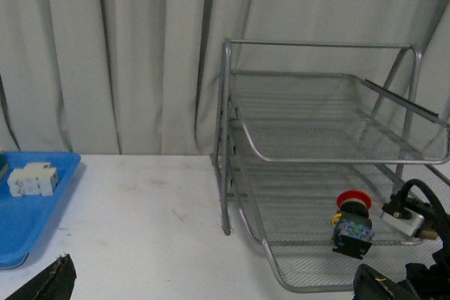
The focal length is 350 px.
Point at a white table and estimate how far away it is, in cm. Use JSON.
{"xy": [152, 226], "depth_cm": 53.2}
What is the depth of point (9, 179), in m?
0.595
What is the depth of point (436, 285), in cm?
30.2
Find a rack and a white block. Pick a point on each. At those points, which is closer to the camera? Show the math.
Rack: at (316, 115), depth ≈ 65.6 cm
White block: at (33, 181), depth ≈ 59.5 cm
Comparison: 59.5 < 65.6
Answer: white block
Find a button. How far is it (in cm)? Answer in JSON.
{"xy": [352, 222], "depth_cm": 37.9}
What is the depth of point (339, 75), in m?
0.624
